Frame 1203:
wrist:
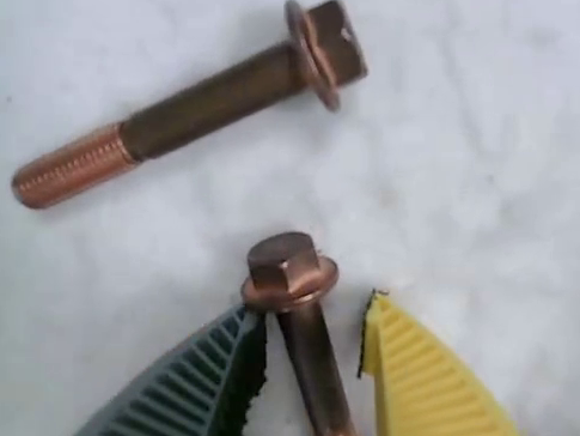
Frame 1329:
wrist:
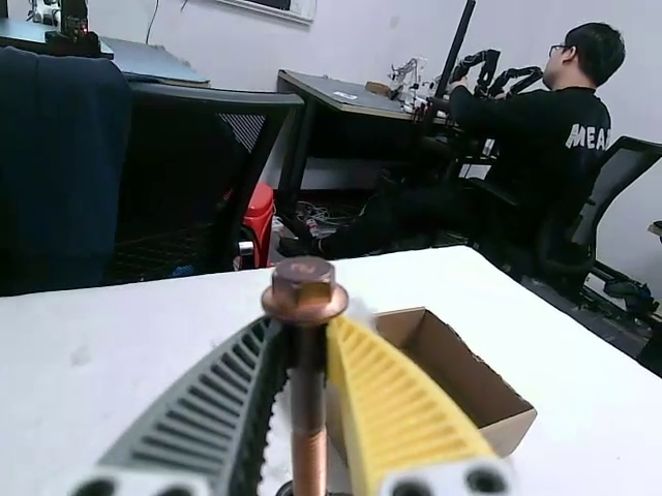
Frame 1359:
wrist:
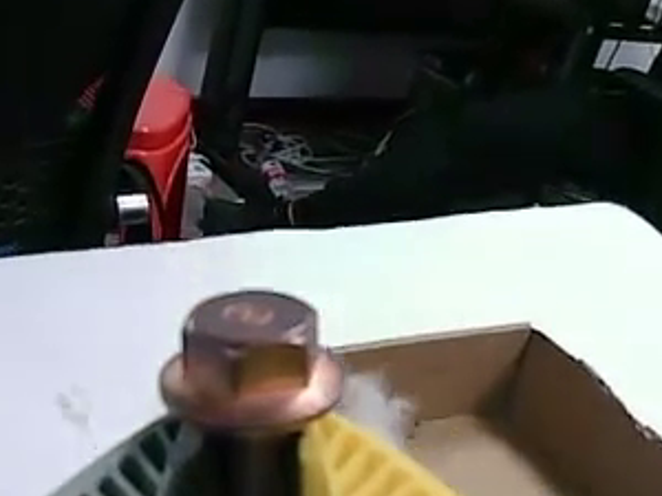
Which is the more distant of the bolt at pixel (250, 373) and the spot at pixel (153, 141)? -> spot at pixel (153, 141)
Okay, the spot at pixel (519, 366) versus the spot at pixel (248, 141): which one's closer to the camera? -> spot at pixel (519, 366)
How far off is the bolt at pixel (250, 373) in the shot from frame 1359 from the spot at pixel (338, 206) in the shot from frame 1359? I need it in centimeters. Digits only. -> 166.5
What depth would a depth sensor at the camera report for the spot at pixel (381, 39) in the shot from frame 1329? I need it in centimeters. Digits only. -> 198.7
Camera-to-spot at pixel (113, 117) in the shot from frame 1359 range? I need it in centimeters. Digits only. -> 70.5
